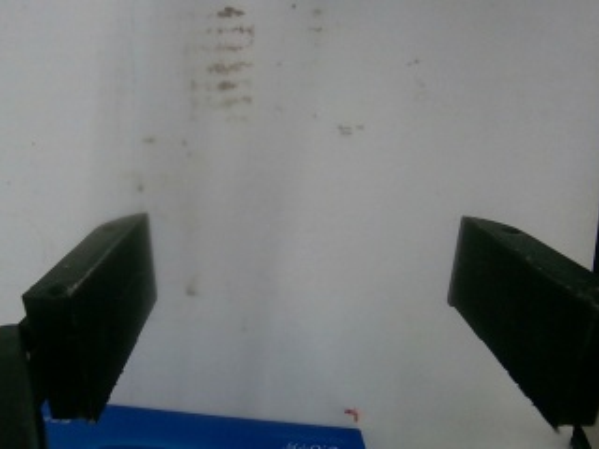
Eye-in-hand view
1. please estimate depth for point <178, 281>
10.4 inches
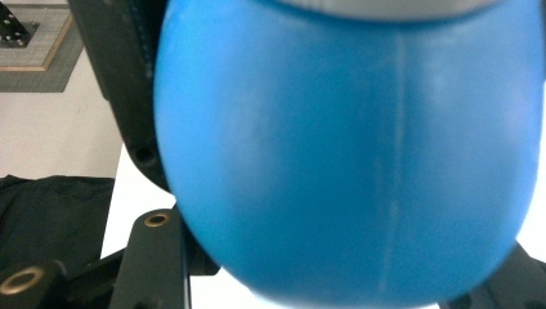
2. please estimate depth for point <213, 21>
1.8 inches
